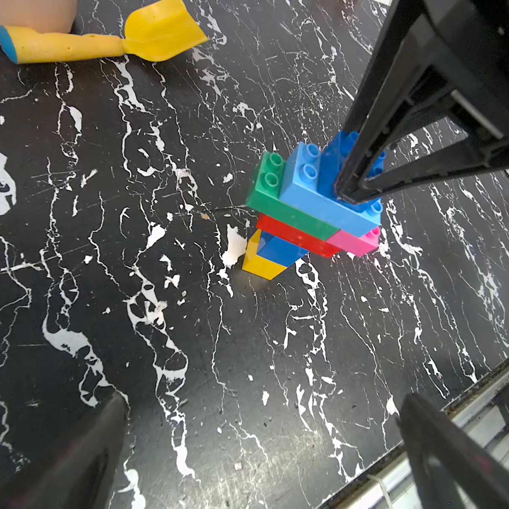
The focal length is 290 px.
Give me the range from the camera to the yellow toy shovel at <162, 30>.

Relative to the camera, the yellow toy shovel at <162, 30> sits at a depth of 331 millimeters.

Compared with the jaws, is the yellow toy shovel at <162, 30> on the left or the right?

To center on the yellow toy shovel at <162, 30>, the arm must translate left.

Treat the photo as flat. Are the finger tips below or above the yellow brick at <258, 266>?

The finger tips appear below the yellow brick at <258, 266> in the photo.

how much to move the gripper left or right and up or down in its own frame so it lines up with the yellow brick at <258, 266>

In the end effector's frame, pointing the fingers straight at the yellow brick at <258, 266> calls for a shift of 6 millimeters to the left and 45 millimeters down.

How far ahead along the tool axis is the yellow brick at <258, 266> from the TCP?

Projected onto the approach axis, the distance from the fingertips to the yellow brick at <258, 266> comes to 166 millimeters.

